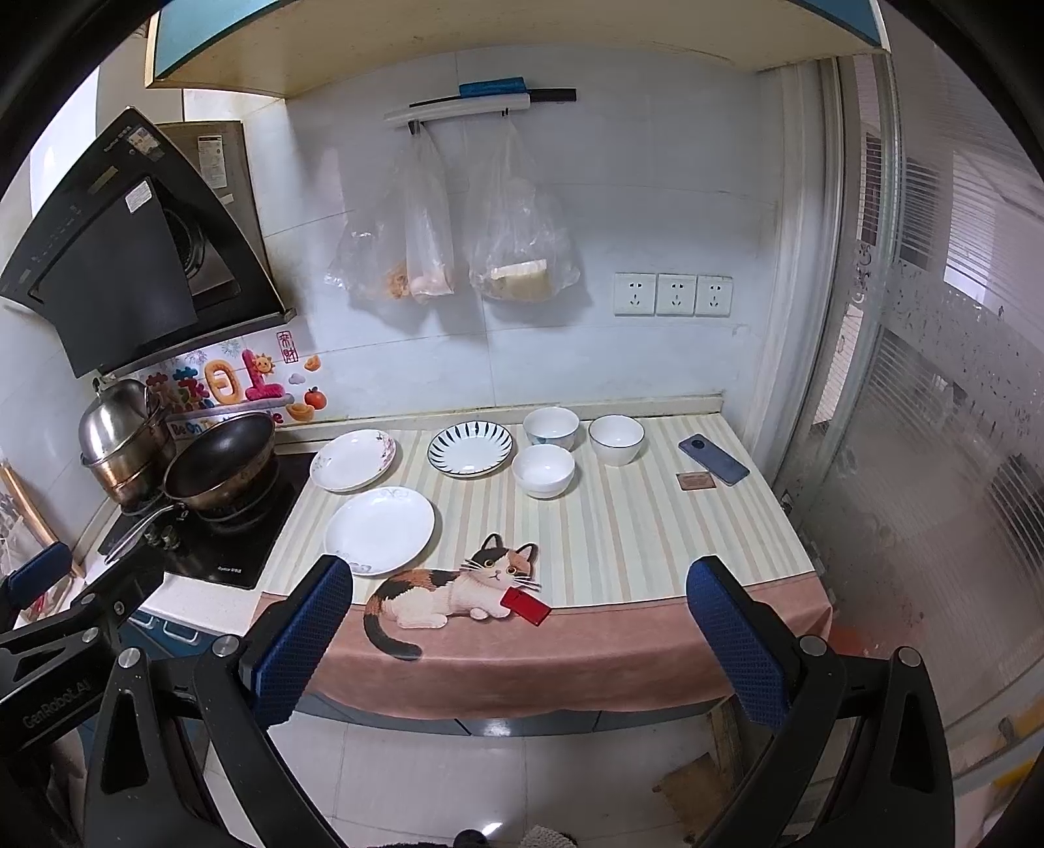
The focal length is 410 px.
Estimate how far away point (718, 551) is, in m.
0.617
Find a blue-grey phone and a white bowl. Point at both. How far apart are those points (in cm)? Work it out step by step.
Blue-grey phone: at (697, 445), depth ≈ 83.2 cm
White bowl: at (541, 469), depth ≈ 79.7 cm
Difference in the image plane ≈ 34.9 cm
Depth difference = 83.2 − 79.7 = 3.5 cm
Total distance = √(difference in the image plane² + depth difference²) = √(34.9² + 3.5²) = 35.1 cm
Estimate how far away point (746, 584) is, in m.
0.557
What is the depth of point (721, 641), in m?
0.091
